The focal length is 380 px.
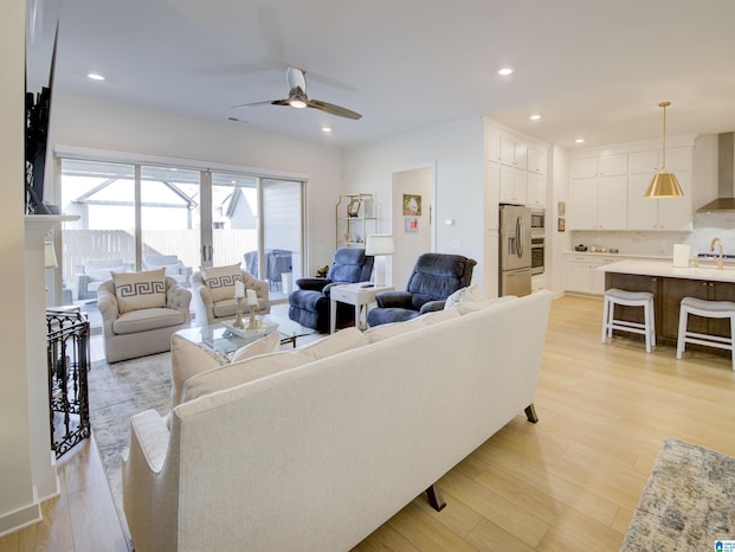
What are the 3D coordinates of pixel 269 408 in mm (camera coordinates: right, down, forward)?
(-271, 363, 1044)

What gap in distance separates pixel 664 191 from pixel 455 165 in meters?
2.48

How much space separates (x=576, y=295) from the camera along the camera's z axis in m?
7.30

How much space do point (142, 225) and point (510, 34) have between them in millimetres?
4808

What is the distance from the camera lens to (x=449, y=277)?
444cm

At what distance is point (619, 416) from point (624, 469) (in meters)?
0.70

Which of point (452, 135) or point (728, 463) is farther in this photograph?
point (452, 135)

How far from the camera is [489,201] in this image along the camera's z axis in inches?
208

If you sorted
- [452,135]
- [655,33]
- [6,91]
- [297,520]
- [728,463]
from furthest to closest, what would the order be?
1. [452,135]
2. [655,33]
3. [728,463]
4. [6,91]
5. [297,520]

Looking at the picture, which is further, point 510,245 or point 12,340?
point 510,245

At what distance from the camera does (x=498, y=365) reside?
2144 millimetres

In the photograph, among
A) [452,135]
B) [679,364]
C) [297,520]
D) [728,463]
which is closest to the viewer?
[297,520]

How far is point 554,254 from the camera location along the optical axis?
280 inches

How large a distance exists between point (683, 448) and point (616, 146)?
20.1 feet

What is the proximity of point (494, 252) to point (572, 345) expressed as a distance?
169 centimetres

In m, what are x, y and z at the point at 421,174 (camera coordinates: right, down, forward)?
(0.98, -1.83, 6.84)

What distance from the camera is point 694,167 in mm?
6237

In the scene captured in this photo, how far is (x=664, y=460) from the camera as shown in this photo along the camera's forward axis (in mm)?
2196

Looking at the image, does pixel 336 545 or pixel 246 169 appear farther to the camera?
pixel 246 169

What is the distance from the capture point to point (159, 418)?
56.3 inches

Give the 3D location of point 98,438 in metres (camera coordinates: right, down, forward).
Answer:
(-1.73, 1.04, 2.43)

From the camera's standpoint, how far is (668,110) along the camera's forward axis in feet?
15.9

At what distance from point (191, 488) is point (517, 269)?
225 inches
